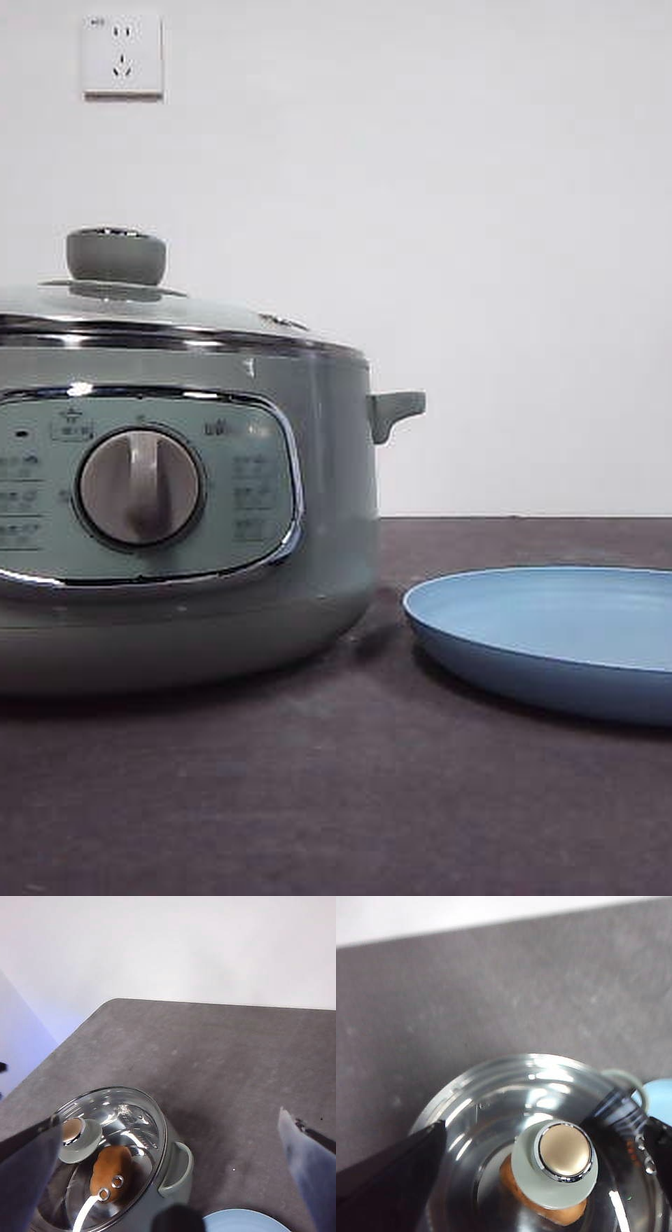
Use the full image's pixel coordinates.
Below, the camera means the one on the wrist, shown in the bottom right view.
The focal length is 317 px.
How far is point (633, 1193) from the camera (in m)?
0.32
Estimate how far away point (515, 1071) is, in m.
0.34
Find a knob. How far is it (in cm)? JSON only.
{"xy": [555, 1165], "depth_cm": 23.2}
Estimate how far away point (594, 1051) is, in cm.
54.7
